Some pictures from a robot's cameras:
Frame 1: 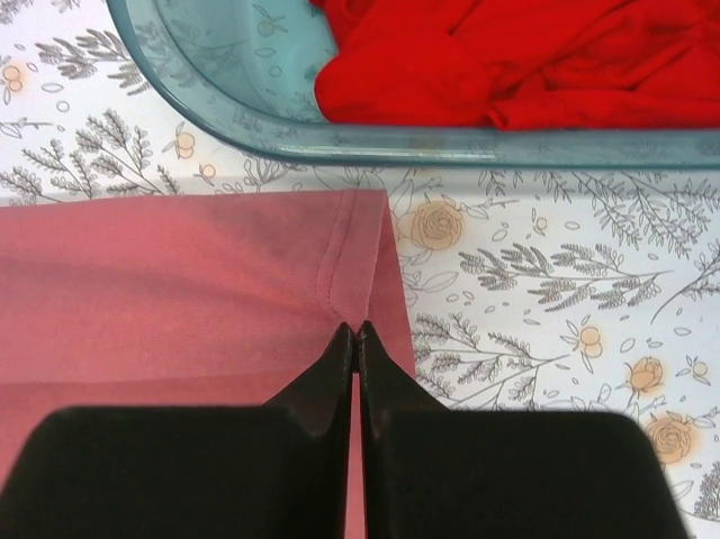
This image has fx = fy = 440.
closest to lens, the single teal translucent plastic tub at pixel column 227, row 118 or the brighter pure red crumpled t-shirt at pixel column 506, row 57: The single teal translucent plastic tub.
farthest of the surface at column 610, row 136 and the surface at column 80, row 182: The surface at column 80, row 182.
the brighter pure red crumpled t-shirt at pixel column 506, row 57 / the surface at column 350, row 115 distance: 6.8 centimeters.
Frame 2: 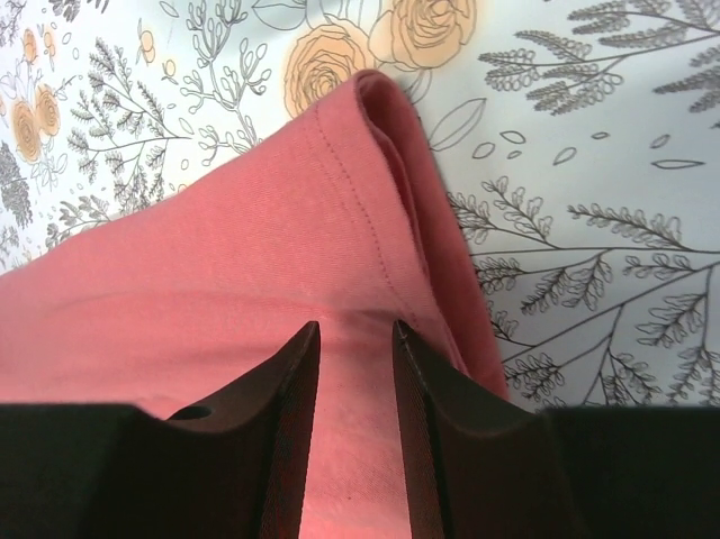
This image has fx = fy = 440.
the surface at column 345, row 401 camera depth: 18.1 centimeters.
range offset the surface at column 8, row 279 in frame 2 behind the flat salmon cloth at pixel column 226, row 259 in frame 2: 16.9 centimeters.
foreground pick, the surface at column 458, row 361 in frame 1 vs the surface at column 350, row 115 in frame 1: The surface at column 350, row 115 in frame 1.
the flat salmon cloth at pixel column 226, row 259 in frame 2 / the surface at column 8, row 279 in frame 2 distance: 28.8 centimeters.
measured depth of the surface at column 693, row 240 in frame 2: 10.1 centimeters.
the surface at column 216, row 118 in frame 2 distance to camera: 18.5 centimeters.
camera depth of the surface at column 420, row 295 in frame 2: 14.6 centimeters.
